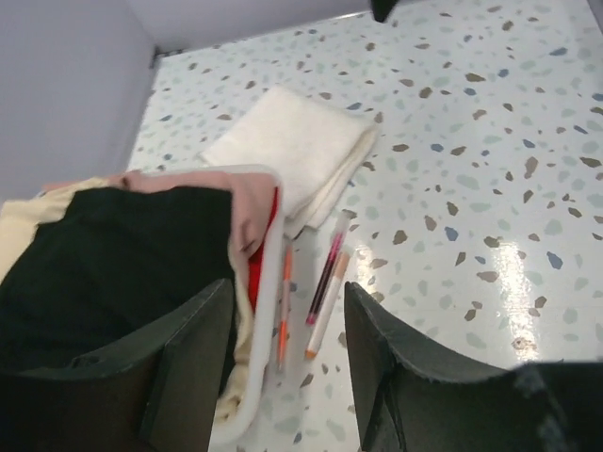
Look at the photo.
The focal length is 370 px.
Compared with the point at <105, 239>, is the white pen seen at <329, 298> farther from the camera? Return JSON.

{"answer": true}

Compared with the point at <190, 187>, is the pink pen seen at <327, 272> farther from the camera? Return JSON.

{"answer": true}

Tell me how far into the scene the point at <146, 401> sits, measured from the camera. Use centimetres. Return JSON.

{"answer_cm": 6.9}

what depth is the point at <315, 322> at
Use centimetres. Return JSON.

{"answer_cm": 41.0}

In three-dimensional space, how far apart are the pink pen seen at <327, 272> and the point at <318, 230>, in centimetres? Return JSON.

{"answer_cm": 6.1}

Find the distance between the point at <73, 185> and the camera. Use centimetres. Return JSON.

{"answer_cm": 42.6}

